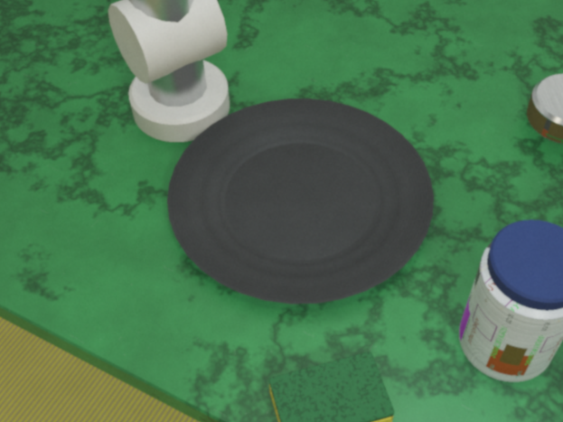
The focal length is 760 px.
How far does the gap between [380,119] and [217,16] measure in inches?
8.21

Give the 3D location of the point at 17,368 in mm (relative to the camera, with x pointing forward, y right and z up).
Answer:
(1697, -587, -350)

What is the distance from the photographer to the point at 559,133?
80.9cm

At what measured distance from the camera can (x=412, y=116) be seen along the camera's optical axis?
0.86m

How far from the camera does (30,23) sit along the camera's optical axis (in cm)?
97.1

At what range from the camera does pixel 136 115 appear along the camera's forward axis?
0.83 m

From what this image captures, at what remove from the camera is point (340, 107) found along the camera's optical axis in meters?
0.84

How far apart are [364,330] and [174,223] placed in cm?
21.3

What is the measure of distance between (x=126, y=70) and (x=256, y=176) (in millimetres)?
237

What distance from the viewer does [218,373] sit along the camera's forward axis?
0.66 meters

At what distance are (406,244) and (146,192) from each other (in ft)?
0.90

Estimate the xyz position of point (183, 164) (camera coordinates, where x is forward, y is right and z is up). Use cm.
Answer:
(79.6, -10.2, 4.9)

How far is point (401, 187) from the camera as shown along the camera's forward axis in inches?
30.56

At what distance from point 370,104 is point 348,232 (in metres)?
0.19

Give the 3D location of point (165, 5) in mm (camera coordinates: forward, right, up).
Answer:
(724, -110, 195)

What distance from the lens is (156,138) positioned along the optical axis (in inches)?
32.89

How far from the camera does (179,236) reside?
73.6 centimetres
